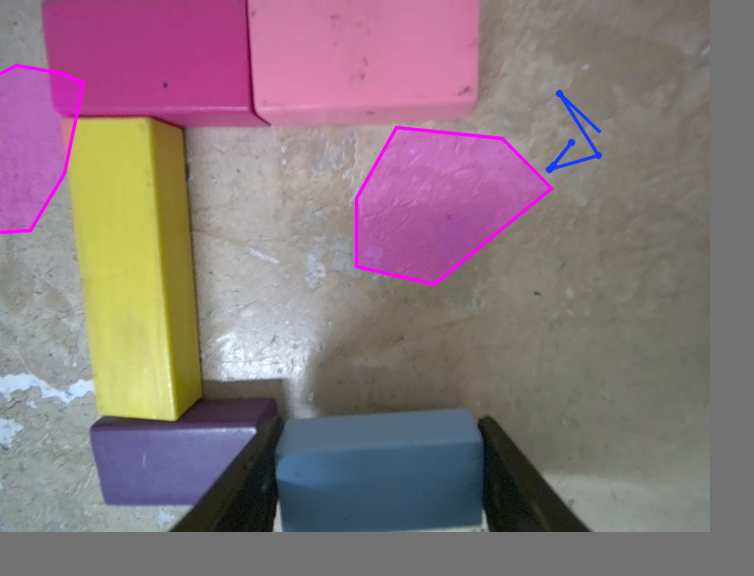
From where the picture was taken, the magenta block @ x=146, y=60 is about 9 centimeters away.
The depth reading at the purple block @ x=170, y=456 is 11 centimeters.
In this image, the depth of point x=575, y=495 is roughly 10 centimeters.
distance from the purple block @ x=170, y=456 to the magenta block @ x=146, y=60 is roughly 11 centimeters
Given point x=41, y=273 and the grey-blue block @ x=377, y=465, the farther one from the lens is point x=41, y=273.
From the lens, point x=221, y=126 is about 10 centimeters away.
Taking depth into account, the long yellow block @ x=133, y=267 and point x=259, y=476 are 7 centimeters apart.
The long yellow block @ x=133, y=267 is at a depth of 10 centimeters.
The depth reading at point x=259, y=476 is 8 centimeters.
